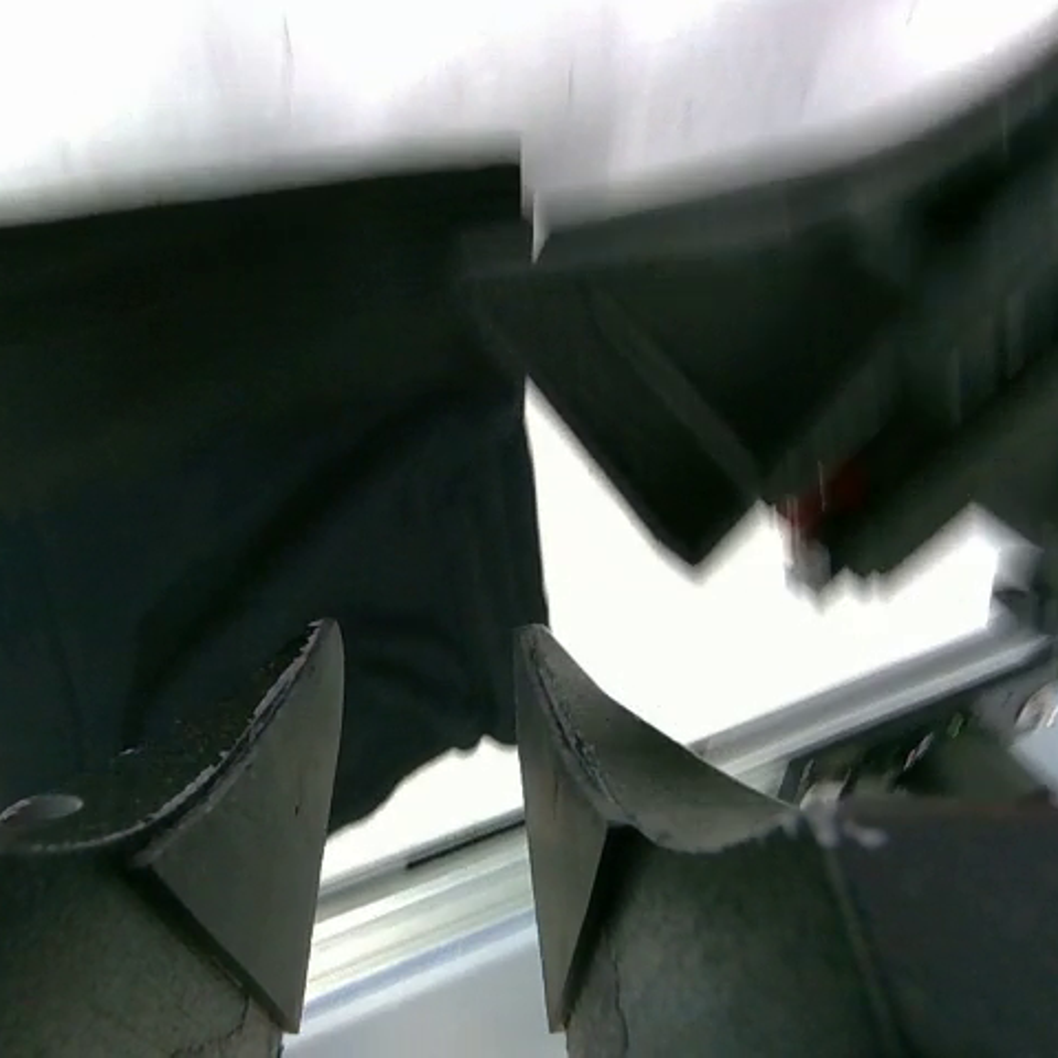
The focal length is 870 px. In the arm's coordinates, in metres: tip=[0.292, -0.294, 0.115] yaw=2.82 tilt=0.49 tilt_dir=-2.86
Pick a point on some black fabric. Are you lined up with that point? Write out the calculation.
Black fabric: pixel (159, 439)
Going straight down, the gripper lands at: (300, 413)
Offset right in the picture ≈ -0.035 m
Offset up in the picture ≈ 0.000 m
Picture right, in the arm's axes = (cos(yaw), sin(yaw)) = (cos(2.82), sin(2.82)) = (-0.949, 0.316)
Picture up, in the arm's axes = (-sin(yaw), cos(yaw)) = (-0.316, -0.949)
Move = offset right × picture right + offset up × picture up = -0.035 × (-0.949, 0.316) + 0.000 × (-0.316, -0.949) = (0.033, -0.011) m
Target = tip + move = (0.292, -0.294) + (0.033, -0.011) = (0.325, -0.305) m
Length of the move = √(0.033² + (-0.011)²) = 0.035 m
Lined up (within 0.02 m)? 0.035 ≥ 0.02, so no
